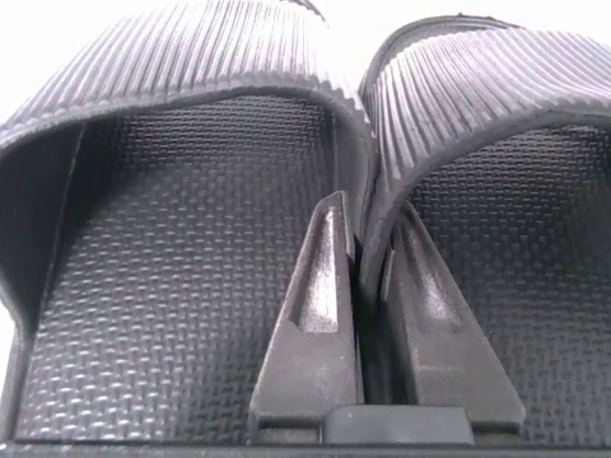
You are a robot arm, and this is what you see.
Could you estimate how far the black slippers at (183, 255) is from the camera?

0.206 m

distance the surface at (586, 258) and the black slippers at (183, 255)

0.204 m

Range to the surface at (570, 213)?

0.214 m

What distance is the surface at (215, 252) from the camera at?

0.206 m

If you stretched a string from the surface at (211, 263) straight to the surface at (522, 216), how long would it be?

0.162 m

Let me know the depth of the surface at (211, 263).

0.204 m

